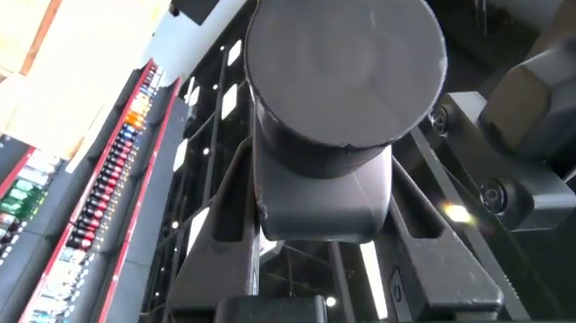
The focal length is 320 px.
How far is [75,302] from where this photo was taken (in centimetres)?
218.7

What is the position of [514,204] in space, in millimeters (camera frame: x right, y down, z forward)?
(112, 21, 154)

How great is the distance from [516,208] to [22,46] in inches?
33.76

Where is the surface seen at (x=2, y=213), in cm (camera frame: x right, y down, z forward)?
(-194.4, 35.8, 205.0)

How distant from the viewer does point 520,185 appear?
151 mm

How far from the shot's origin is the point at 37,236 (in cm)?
217.4

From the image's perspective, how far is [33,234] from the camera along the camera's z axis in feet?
7.081

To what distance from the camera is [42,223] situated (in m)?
2.240

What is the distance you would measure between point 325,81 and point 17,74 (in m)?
0.856

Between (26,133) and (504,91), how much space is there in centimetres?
101.2

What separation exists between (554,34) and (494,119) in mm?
52

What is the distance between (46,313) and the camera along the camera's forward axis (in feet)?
6.613

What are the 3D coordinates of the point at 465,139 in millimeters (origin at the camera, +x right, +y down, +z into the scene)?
(104, -13, 184)

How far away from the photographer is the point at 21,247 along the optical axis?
6.792 ft

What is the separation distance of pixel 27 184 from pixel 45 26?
2230 millimetres

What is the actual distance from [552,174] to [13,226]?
2.822 meters

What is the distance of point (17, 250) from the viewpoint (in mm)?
2044

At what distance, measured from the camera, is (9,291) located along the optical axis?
1.930 metres
